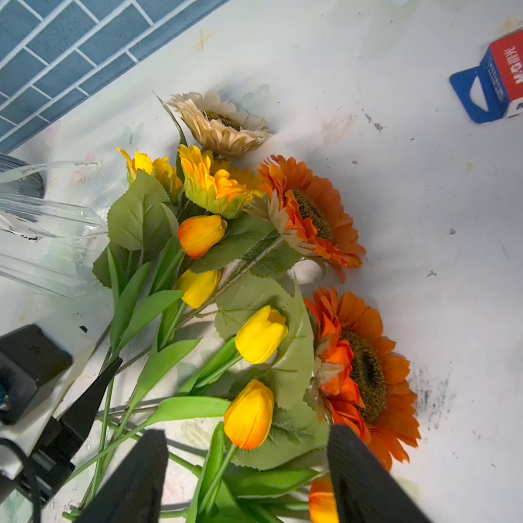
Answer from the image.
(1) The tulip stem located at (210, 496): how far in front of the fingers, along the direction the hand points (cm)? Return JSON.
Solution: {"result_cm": 7.5}
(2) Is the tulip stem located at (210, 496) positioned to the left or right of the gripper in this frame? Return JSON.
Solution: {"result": "left"}
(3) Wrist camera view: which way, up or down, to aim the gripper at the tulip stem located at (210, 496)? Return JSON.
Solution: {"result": "down"}
